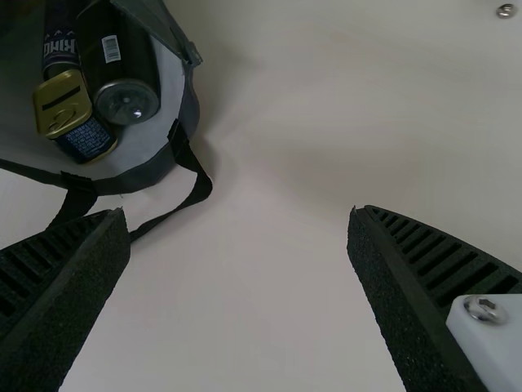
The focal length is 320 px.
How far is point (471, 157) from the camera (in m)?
0.235
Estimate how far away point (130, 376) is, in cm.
25.8
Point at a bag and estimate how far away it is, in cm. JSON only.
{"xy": [152, 146], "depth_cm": 33.0}
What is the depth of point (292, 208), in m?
0.263
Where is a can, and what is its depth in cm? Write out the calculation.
Location: (68, 122)
Opposite edges: (44, 136), (92, 109)
Size in pixels = sqrt((92 - 44)**2 + (136 - 109)**2) = 55 px
Real size ~ 5.1 cm
Distance = focal length * real size / size in pixels = 320 * 5.1 / 55 = 29.7 cm
